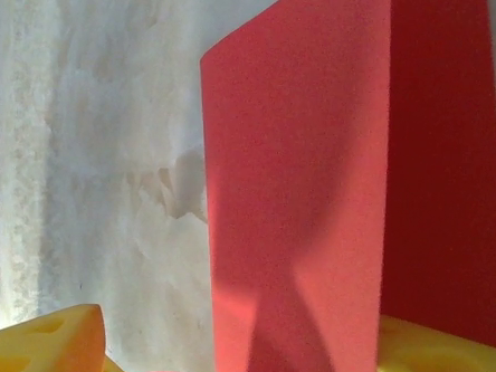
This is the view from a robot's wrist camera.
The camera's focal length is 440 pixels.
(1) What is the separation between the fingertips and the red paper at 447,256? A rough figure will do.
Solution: 5 cm
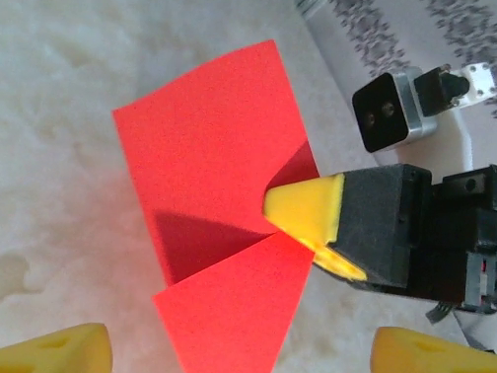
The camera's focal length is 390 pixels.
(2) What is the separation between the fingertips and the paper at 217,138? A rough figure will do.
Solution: 12 cm
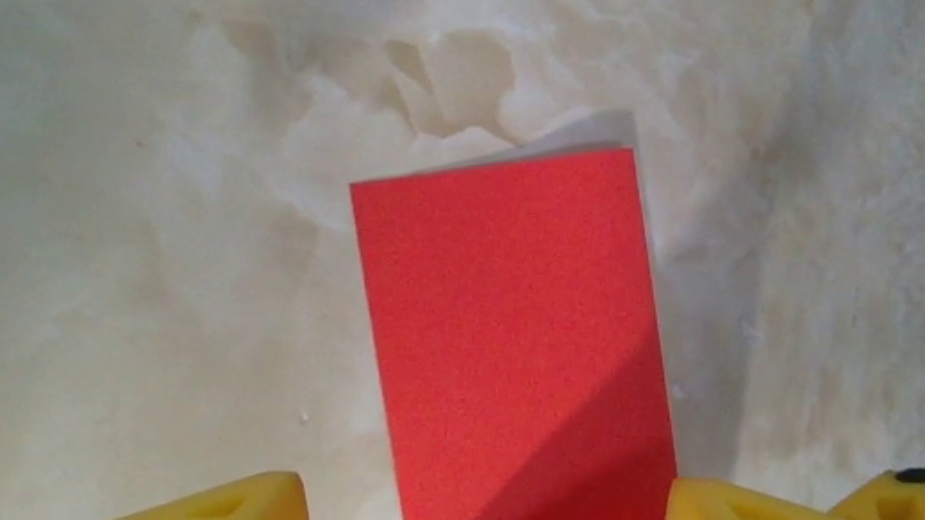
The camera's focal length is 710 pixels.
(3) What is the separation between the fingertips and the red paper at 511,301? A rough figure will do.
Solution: 9 cm
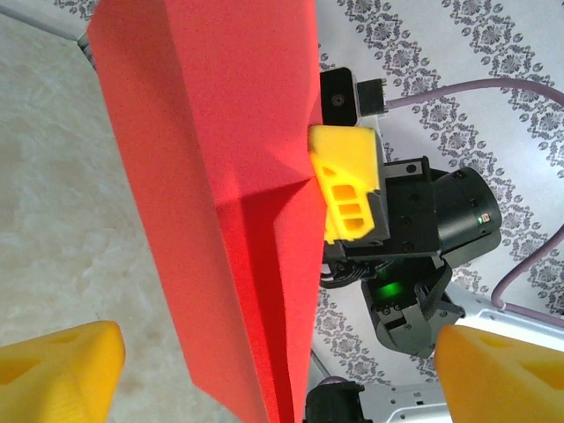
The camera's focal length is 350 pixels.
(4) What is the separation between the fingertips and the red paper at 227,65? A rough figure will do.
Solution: 8 cm
